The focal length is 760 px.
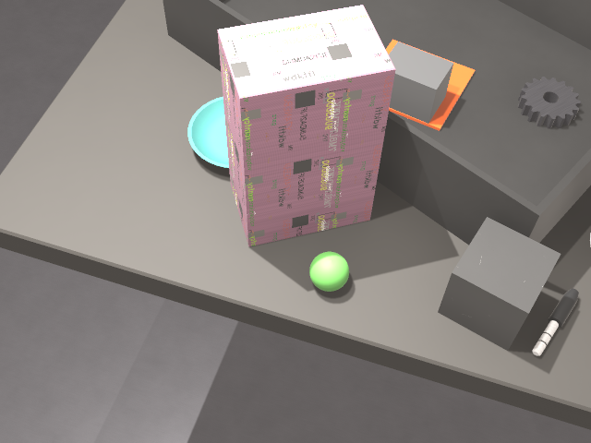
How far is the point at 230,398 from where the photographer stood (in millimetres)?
1460

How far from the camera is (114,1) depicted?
6.992 feet

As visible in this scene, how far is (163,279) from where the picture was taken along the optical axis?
0.554 metres

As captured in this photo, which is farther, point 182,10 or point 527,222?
point 182,10

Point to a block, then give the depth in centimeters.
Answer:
(497,282), 49.3 centimeters

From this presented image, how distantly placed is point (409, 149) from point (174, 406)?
103.2 cm

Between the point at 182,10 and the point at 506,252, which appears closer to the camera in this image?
the point at 506,252

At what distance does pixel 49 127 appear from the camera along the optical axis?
0.637m

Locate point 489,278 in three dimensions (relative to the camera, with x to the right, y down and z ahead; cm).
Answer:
(12.7, 3.7, 49.5)

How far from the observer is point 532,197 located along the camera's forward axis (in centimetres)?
60.0

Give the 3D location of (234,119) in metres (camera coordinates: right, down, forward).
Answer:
(-0.040, -0.066, 0.490)

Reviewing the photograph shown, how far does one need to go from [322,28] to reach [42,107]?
1.566 meters

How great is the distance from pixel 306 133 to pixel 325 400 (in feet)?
3.476

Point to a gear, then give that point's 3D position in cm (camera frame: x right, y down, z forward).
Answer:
(548,102), at (21.6, -10.1, 64.3)

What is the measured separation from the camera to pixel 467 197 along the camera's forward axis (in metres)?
0.541

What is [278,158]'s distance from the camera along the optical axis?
19.49 inches

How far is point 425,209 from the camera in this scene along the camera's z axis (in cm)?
58.7

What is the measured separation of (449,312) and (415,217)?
0.089 meters

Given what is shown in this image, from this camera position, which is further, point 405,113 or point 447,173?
point 405,113
